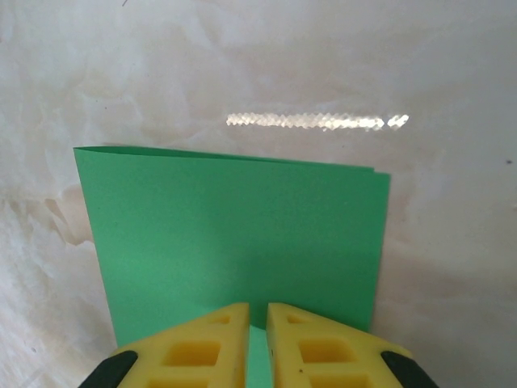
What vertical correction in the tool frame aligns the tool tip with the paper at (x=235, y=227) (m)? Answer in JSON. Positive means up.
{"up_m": 0.027}
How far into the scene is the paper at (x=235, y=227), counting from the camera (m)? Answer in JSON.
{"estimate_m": 0.088}
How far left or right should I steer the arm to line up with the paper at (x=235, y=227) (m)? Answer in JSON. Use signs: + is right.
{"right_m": -0.007}
